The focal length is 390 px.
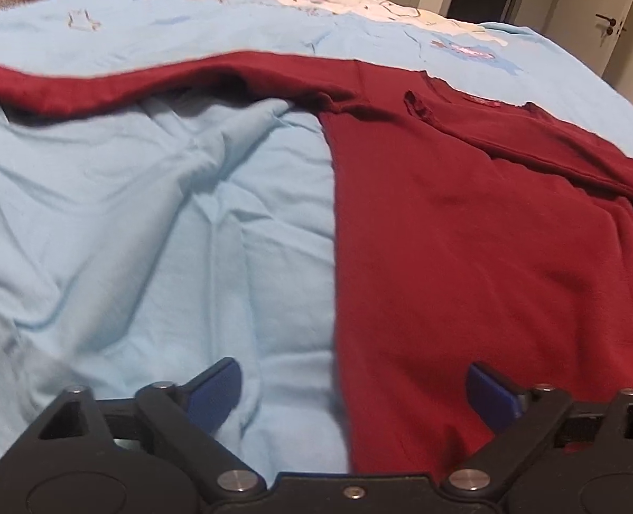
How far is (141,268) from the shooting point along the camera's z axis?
164mm

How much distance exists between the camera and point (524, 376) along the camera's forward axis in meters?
0.161

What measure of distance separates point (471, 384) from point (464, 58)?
799 millimetres

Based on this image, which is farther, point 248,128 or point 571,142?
point 571,142

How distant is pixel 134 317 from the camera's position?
15.7 cm

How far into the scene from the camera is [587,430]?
7.4 cm

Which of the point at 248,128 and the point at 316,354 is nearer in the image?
the point at 316,354

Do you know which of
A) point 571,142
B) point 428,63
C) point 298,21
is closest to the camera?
point 571,142

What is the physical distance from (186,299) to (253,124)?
5.67 inches

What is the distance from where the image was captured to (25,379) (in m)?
0.114

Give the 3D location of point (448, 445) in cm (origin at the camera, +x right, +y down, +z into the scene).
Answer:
(5.0, 7.4, 13.5)

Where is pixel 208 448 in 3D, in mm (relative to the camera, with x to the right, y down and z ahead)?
(-22, 37, 69)

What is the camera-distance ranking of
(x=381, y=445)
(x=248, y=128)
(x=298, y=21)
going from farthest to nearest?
(x=298, y=21) → (x=248, y=128) → (x=381, y=445)

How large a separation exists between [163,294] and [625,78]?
2.926m

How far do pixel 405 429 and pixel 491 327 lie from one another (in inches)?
2.88

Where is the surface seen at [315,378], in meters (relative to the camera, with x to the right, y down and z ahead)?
(-0.001, 0.051, 0.162)

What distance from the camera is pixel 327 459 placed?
5.44 inches

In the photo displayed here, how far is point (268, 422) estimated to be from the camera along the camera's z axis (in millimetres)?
147

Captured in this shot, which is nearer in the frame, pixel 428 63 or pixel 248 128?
pixel 248 128

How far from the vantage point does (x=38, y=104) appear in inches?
9.08

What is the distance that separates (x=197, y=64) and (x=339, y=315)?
0.240 m

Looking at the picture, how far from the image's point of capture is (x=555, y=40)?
217.6 cm

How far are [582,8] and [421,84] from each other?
2542 mm
